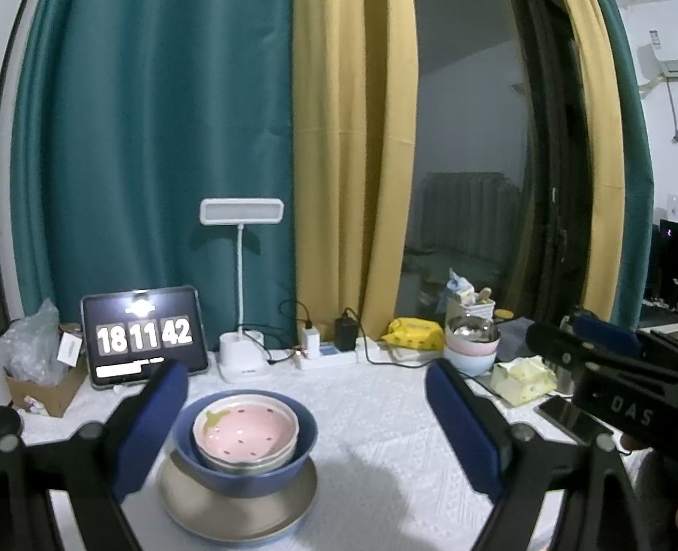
viewer distance to the beige plate @ (242, 516): 297 mm
distance from camera to the cardboard box @ (45, 390): 346 mm
the blue bowl @ (247, 475) depth: 263 mm
range to the pink strawberry-pattern bowl @ (245, 430): 375 mm
the surface at (138, 241) camera range: 584 mm
estimated depth of the surface at (253, 431): 377 mm
Euclidean the cardboard box @ (45, 390)–the beige plate @ (242, 516): 381 mm
